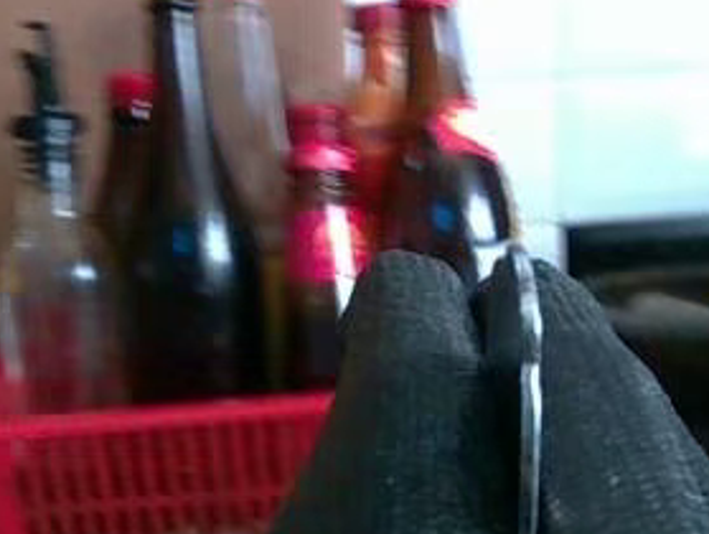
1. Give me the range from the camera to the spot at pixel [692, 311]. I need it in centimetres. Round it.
58 centimeters
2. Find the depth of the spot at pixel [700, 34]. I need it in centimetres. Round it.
67 centimeters
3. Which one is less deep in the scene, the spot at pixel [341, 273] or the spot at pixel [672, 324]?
The spot at pixel [341, 273]
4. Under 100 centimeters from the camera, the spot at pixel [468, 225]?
Yes
